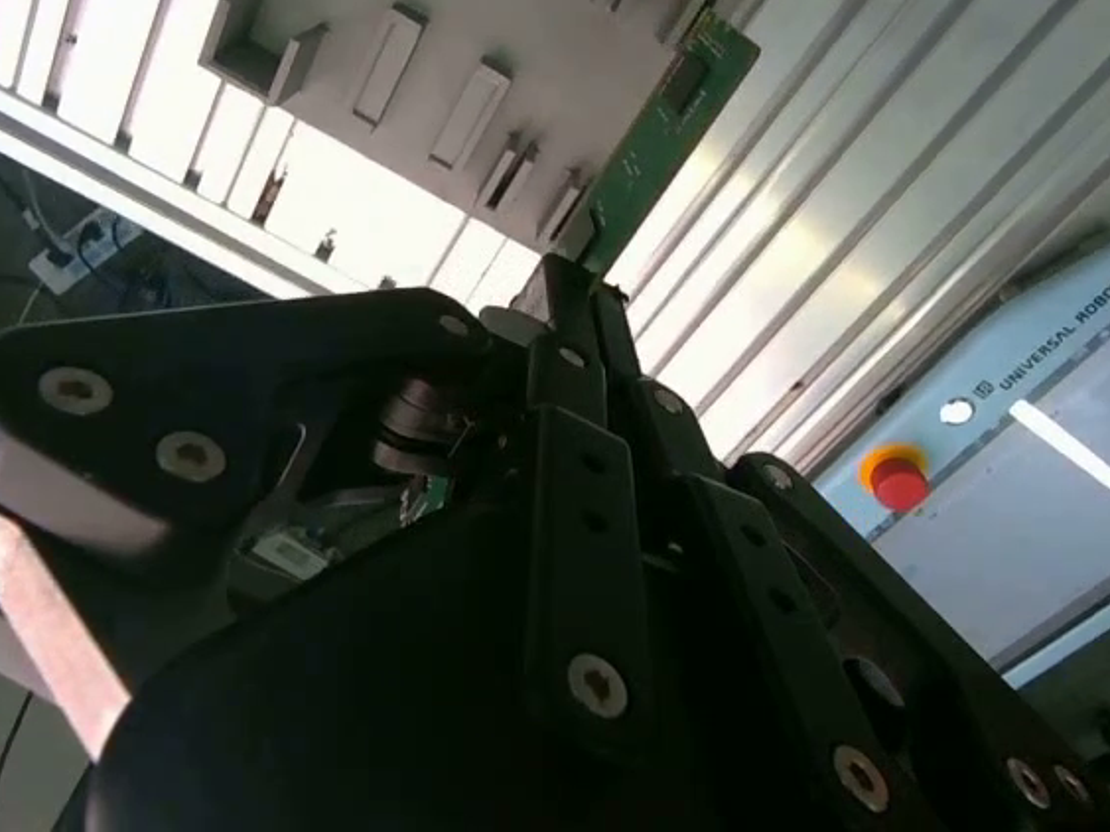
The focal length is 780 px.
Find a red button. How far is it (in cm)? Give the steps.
Location: (901, 485)
Edges: (882, 462), (916, 507)
Size in the image = √((916 - 882)² + (507 - 462)²) = 56 px
True size ≈ 3.1 cm
Distance from the camera = focal length × true size / size in the image = 780 × 3.1 / 56 = 43.2 cm
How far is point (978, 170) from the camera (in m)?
0.392
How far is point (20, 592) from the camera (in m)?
0.073
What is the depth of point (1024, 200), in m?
0.398
